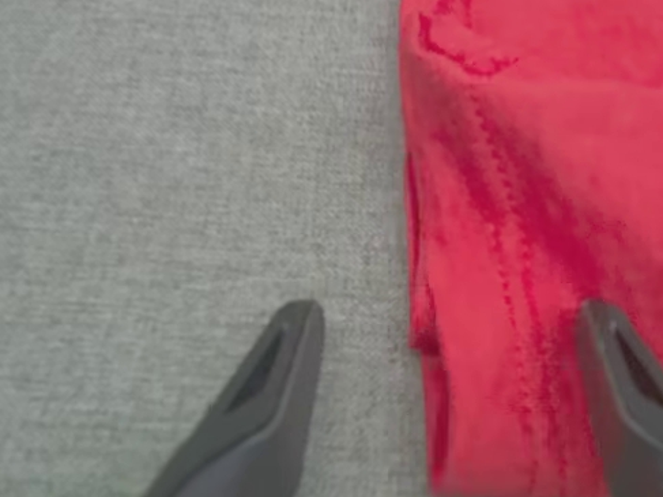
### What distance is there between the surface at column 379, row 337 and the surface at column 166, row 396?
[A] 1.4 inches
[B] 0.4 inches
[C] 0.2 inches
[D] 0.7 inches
A

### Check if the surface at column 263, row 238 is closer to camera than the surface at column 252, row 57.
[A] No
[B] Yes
B

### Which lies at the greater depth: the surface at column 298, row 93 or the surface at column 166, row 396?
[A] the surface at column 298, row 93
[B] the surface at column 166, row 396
A

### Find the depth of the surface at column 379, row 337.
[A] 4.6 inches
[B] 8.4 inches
A

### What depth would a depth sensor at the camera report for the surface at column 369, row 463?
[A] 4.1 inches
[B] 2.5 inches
A

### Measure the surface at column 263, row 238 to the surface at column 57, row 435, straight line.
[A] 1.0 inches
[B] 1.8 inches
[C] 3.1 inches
B

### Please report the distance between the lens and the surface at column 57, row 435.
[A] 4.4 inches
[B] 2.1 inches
A

